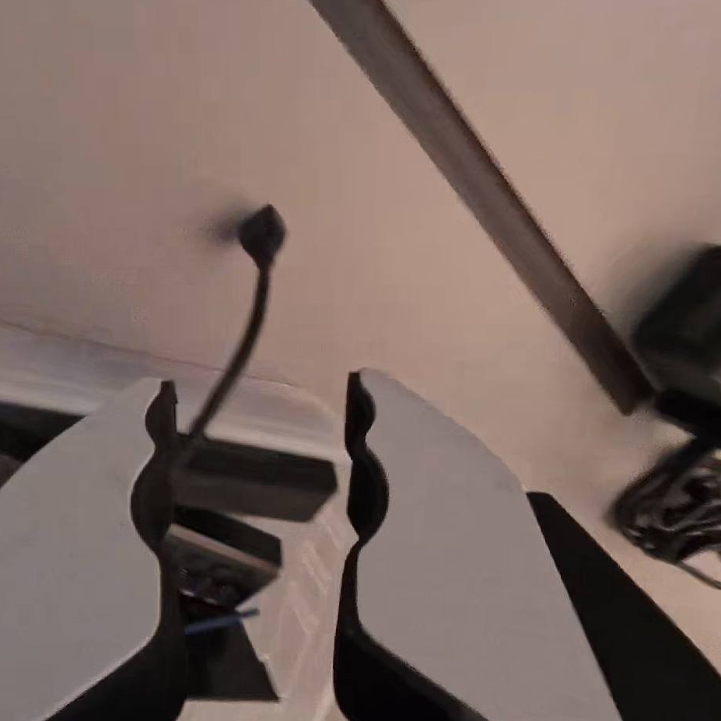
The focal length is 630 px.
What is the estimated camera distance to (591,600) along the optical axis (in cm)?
8.0

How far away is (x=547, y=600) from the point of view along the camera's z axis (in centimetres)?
7.9

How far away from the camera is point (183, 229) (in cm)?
27.5

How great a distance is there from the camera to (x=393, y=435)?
10.9cm

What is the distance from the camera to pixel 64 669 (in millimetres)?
61

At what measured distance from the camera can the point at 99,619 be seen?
0.068 meters

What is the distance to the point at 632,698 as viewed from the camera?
0.068 metres

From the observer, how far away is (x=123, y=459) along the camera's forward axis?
96 mm
